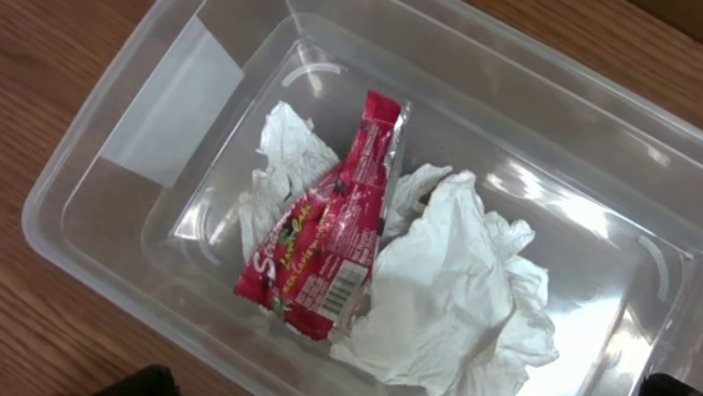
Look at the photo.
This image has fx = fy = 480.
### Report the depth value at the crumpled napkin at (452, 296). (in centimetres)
26.5

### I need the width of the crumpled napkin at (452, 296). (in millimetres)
102

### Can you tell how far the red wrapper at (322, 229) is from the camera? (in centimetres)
26.7

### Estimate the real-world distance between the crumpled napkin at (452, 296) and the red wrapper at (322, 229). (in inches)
3.2

